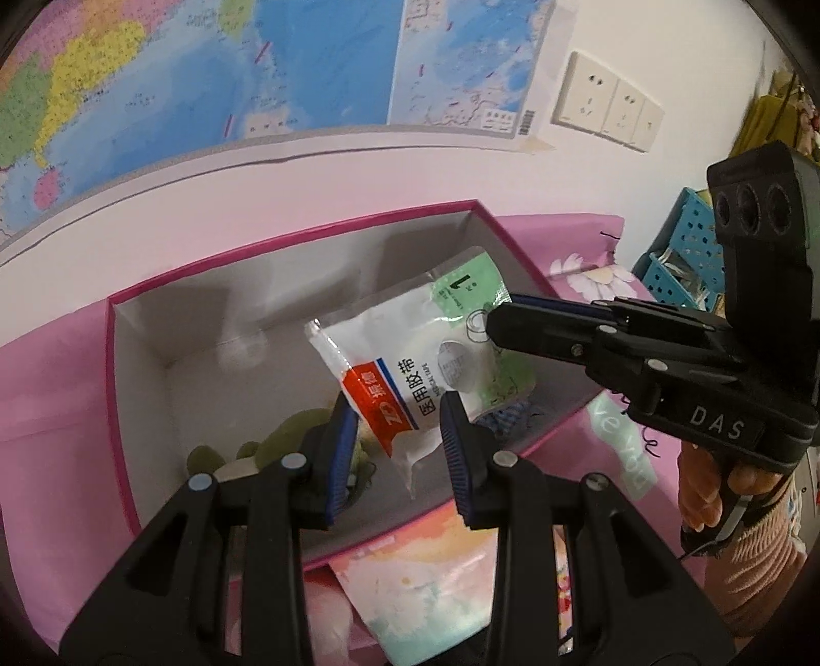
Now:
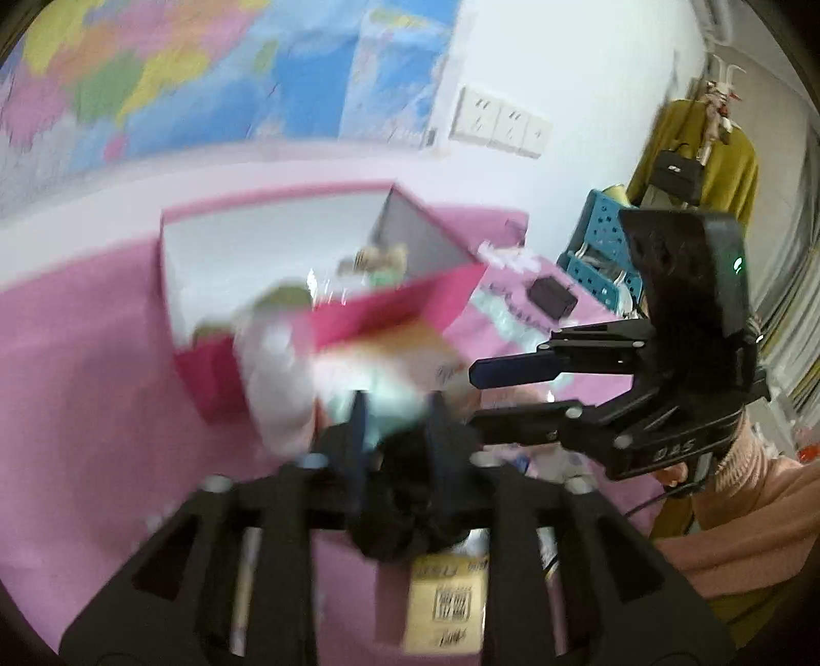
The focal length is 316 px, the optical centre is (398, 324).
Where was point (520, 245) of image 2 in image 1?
[610, 256]
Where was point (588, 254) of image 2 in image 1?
[671, 261]
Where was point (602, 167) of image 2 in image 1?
[698, 163]
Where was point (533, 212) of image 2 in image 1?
[628, 218]
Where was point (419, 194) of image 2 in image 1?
[505, 200]
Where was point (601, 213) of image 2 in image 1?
[692, 217]
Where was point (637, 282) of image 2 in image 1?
[716, 295]
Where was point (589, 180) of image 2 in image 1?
[685, 178]
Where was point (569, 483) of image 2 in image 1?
on the gripper
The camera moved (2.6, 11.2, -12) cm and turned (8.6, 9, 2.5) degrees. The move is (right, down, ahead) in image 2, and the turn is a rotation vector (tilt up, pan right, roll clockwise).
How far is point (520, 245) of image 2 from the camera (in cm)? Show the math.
Match in image 1: (610, 256)
Lens distortion: too large to triangulate
Estimated depth ≈ 62.2 cm
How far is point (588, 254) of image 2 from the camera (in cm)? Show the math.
Match in image 1: (671, 261)
Lens distortion: too large to triangulate
Estimated depth ≈ 79.9 cm
